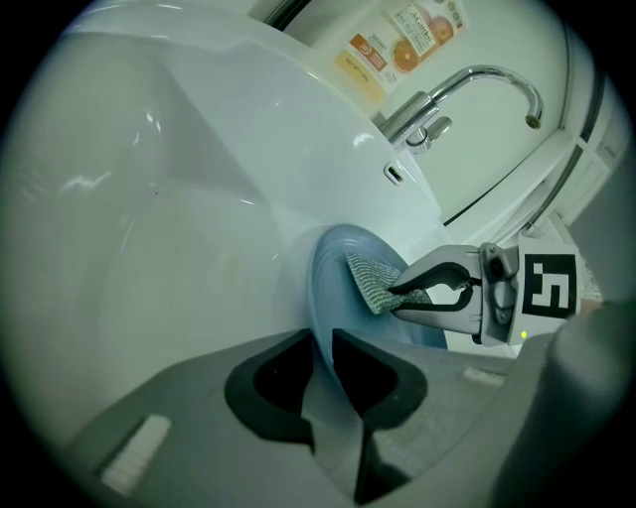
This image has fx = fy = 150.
Could you tell me how far apart the surface at <322, 214> and the surface at <208, 206> really are? A rough figure will do. ~0.13 m
How far is it from the surface at <369, 223> over to the surface at <278, 269>? A rough figure will do. ~0.17 m
How far is the surface at <291, 142> away from the surface at <360, 219>? A rough figure will do. ~0.15 m
